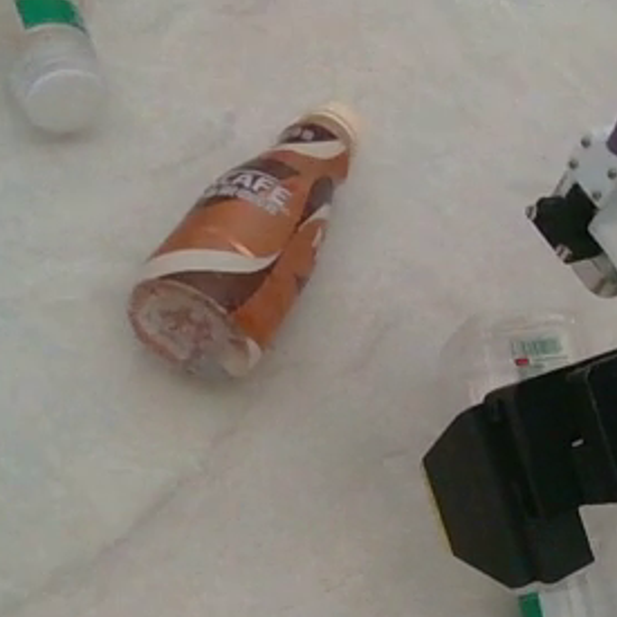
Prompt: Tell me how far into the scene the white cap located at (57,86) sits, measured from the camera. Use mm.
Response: Roughly 390 millimeters

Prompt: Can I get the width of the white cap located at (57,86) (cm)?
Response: Roughly 3.9 centimeters

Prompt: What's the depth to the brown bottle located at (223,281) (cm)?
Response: Roughly 34.0 centimeters

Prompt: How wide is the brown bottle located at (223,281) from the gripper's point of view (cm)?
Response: Roughly 5.4 centimeters

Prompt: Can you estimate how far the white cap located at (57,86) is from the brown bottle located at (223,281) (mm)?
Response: Roughly 136 millimeters

